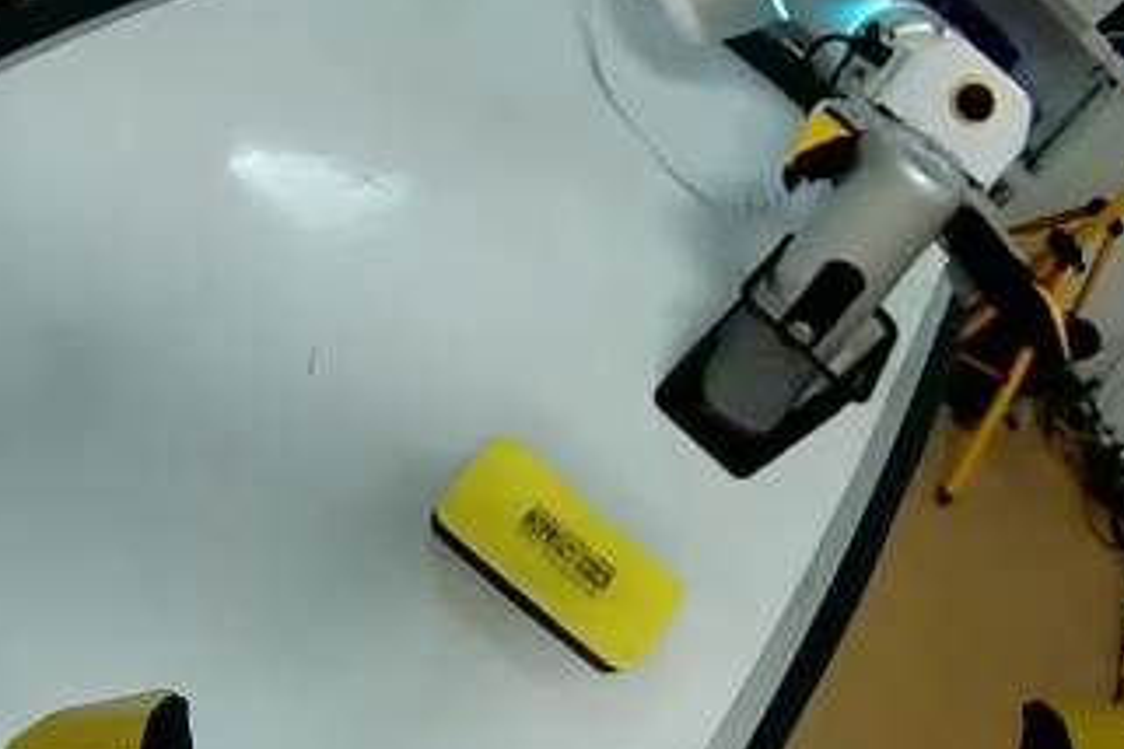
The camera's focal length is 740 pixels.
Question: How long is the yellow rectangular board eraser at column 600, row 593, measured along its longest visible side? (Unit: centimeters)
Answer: 10.9cm.

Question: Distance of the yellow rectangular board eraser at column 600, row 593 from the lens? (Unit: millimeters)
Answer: 305mm.

